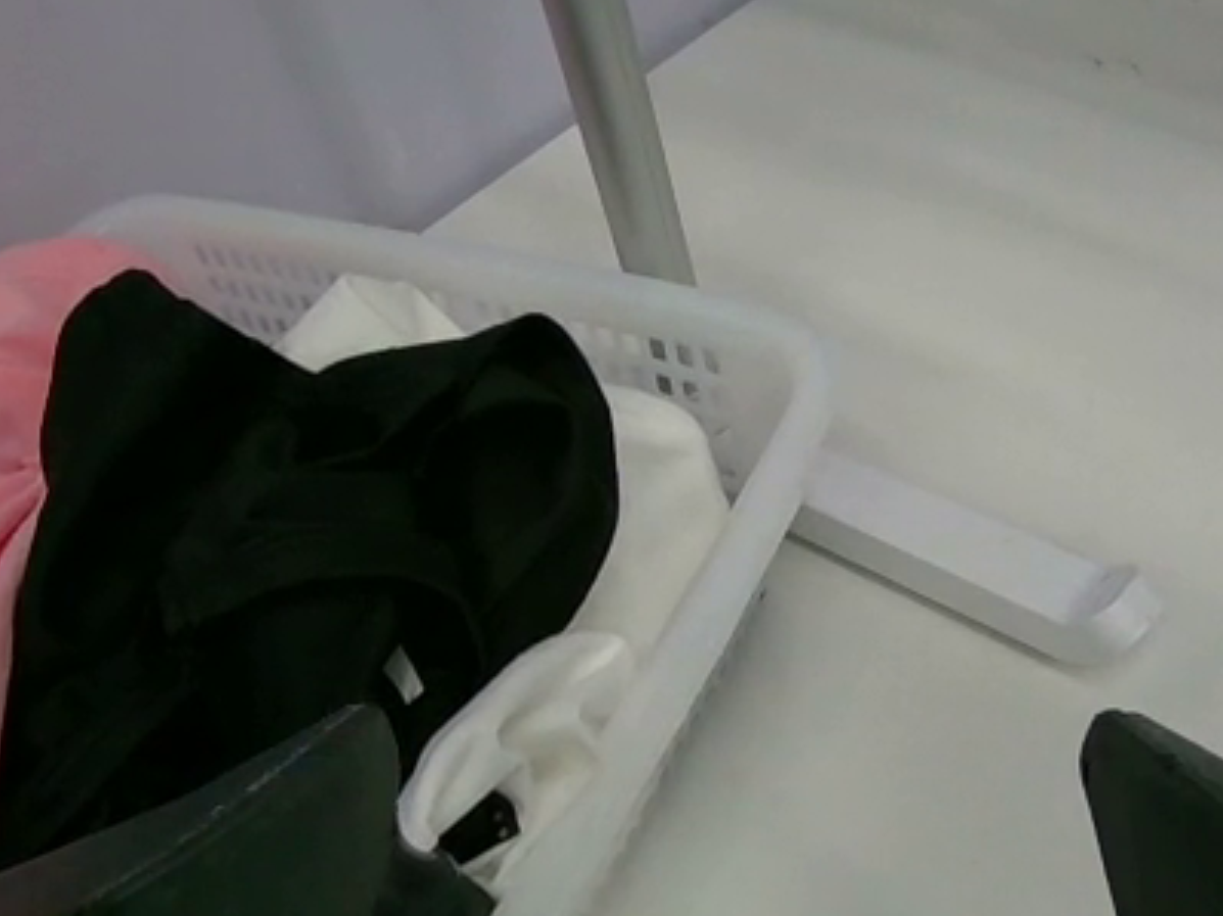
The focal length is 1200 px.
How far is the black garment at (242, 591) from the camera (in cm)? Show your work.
Real span: about 12.9 cm
Opposite edges: (27, 568), (563, 627)
Span in the image = sqrt((563 - 27)^2 + (627 - 568)^2) = 539 px
Depth = focal length * real span / span in the image = 1200 * 12.9 / 539 = 28.7 cm
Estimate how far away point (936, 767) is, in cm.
38.6
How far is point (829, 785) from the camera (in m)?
0.39
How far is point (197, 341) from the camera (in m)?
0.29
